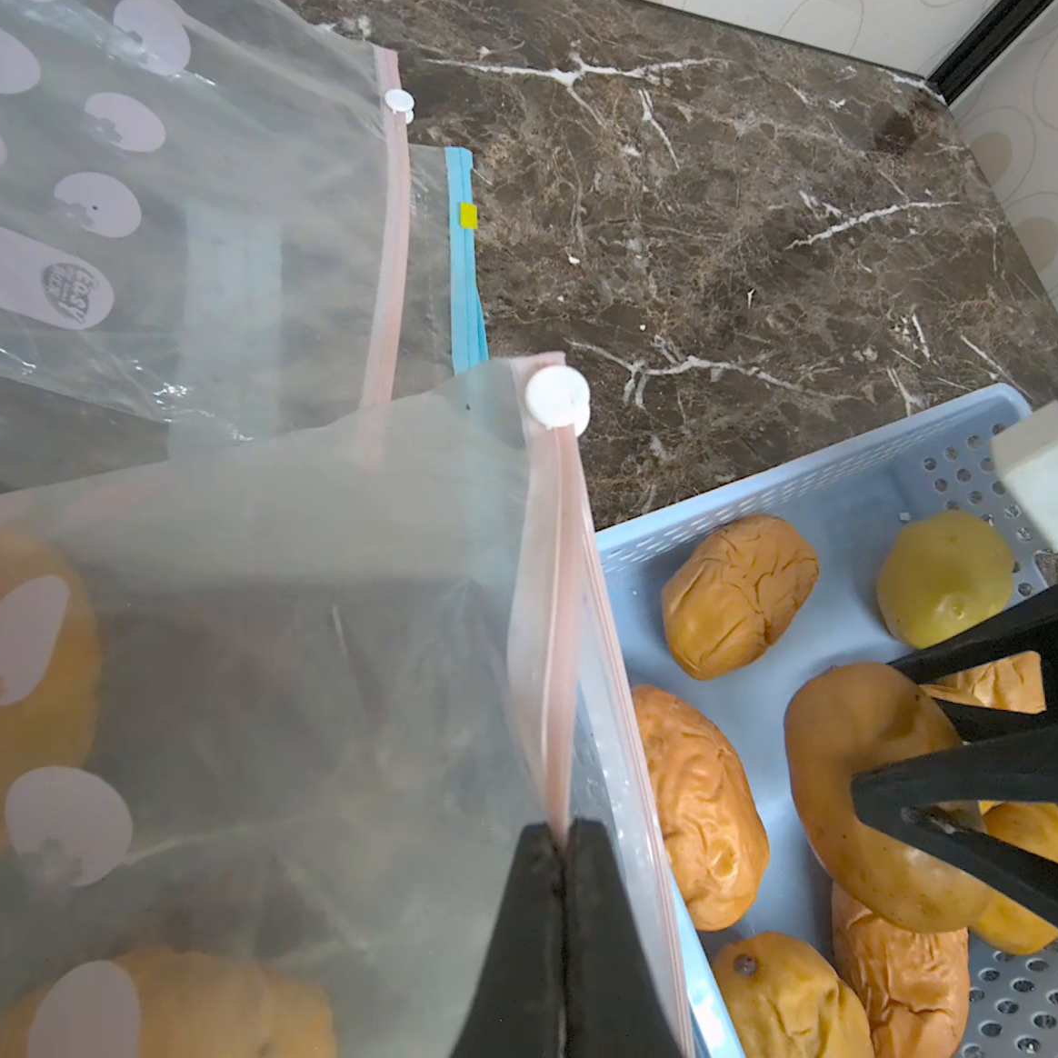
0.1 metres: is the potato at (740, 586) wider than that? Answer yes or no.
no
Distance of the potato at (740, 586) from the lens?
approximately 27.4 centimetres
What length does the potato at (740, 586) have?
approximately 8.4 centimetres
